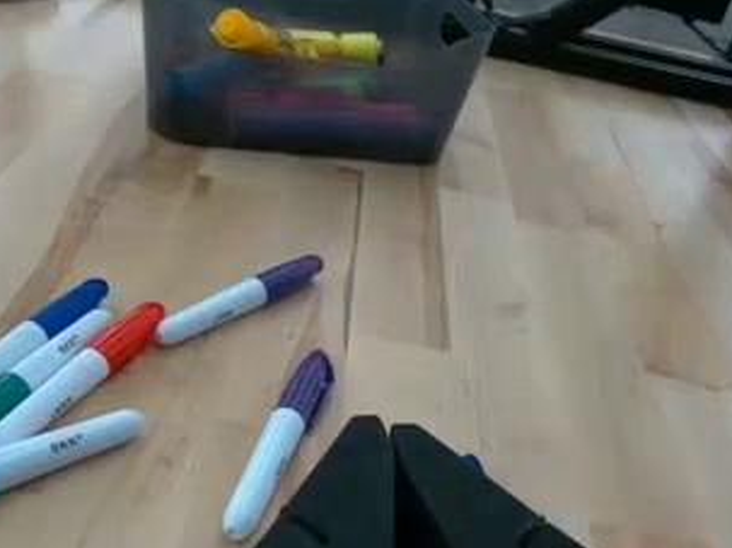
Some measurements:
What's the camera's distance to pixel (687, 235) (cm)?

41.2 centimeters.

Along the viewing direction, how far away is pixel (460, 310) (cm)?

31.3 centimeters.

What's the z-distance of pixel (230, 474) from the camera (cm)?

21.4 centimeters.

